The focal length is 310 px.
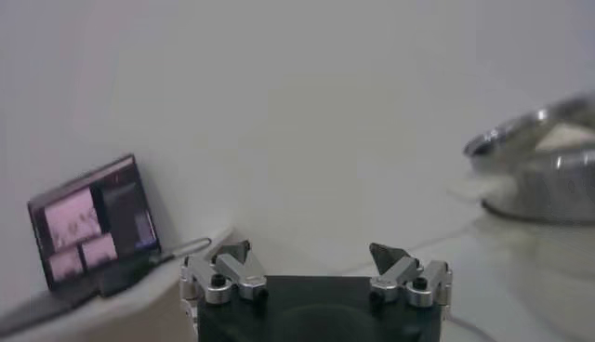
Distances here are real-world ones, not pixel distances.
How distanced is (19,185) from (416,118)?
1.035 meters

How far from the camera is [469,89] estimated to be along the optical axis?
0.624 m

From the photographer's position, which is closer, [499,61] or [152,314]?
[499,61]

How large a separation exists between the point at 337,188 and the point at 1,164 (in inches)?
35.72

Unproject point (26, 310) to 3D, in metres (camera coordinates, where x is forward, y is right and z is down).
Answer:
(0.594, -0.533, 0.271)

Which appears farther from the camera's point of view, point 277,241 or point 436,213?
point 277,241

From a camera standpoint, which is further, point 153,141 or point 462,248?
point 153,141

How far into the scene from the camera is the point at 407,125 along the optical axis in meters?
0.652

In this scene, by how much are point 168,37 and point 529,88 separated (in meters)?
0.790

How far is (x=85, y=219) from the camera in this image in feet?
2.482

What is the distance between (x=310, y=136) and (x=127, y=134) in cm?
45.9

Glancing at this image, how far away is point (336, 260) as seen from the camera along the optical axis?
71.0 centimetres

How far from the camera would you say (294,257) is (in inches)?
28.58

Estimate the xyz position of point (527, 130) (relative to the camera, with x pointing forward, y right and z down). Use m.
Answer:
(0.428, 0.323, -0.059)

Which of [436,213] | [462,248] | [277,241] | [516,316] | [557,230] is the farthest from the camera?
[277,241]

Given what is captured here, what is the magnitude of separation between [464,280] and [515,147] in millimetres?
233

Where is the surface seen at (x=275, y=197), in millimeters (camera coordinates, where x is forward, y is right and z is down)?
(716, -55, 59)

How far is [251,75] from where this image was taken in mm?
694

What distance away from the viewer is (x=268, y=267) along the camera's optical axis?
0.739 metres

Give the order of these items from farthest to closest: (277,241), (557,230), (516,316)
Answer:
1. (277,241)
2. (516,316)
3. (557,230)

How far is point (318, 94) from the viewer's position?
67.5 centimetres

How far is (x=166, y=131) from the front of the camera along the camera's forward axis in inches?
29.15

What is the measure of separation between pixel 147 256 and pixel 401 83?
69.7 centimetres
